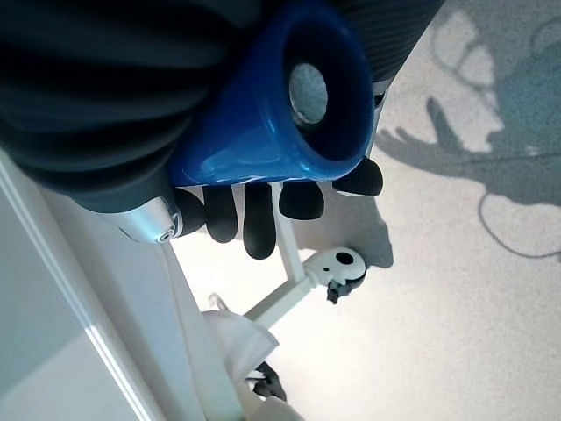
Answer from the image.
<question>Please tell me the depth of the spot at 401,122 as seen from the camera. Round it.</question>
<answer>Estimated at 44 centimeters.</answer>
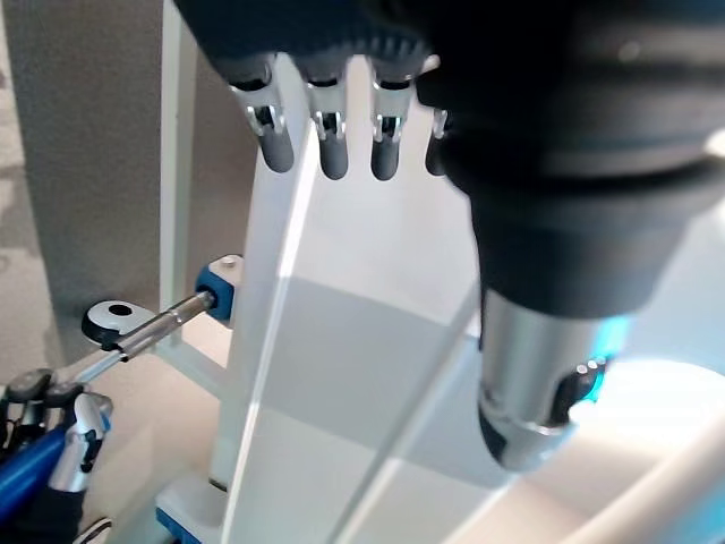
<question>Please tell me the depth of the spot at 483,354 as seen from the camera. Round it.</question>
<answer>Estimated at 9 centimeters.</answer>
